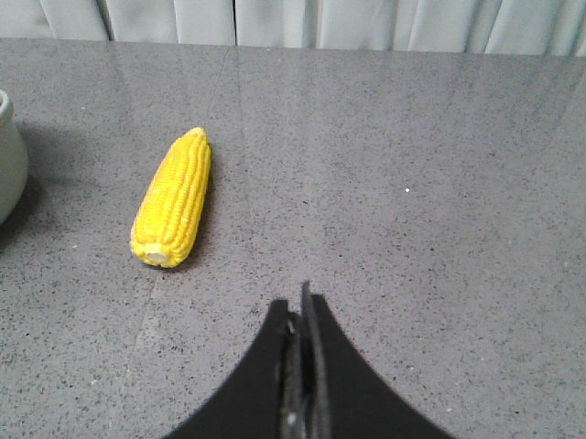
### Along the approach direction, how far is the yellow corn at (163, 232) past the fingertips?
Moving straight along its axis, the tool tip reaches the level of the yellow corn at (163, 232) after 228 mm.

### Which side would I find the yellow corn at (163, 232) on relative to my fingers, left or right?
Relative to my fingers, the yellow corn at (163, 232) is on my left.

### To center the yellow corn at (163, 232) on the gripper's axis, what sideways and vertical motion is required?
The sideways and vertical offset from the gripper's axis to the yellow corn at (163, 232) is 105 mm left and 72 mm down.

